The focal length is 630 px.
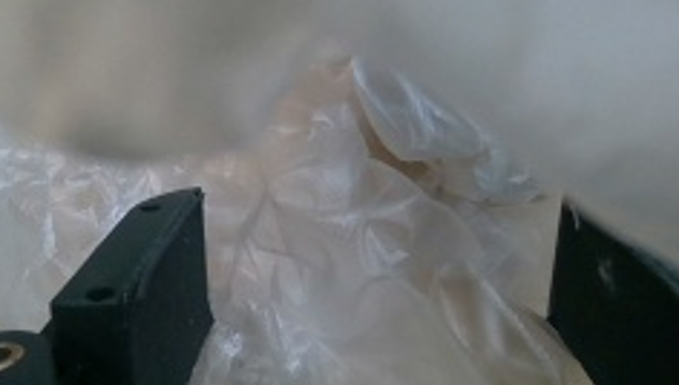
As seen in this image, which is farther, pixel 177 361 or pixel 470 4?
pixel 470 4

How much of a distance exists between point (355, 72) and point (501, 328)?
0.058 metres

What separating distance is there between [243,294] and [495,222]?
0.144 feet

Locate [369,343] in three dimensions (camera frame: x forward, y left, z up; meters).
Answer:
(0.092, -0.004, -0.022)

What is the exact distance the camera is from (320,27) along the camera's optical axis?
0.135 meters

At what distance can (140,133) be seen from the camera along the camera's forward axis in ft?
0.381

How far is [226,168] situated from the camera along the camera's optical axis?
0.110m

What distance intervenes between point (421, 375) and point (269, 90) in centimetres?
6.4

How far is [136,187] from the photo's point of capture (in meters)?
0.104

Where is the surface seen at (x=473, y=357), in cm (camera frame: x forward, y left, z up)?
(9.2, -2.0, -2.4)

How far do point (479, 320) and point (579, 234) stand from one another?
1.9 centimetres

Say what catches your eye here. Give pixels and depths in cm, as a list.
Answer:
- bag (358, 289): 9.5 cm

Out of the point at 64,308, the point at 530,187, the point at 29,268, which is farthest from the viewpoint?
the point at 530,187

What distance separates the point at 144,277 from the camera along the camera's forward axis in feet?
0.235

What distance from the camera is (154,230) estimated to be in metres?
0.081

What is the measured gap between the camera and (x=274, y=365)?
0.088m

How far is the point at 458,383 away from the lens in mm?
90

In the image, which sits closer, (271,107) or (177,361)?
(177,361)
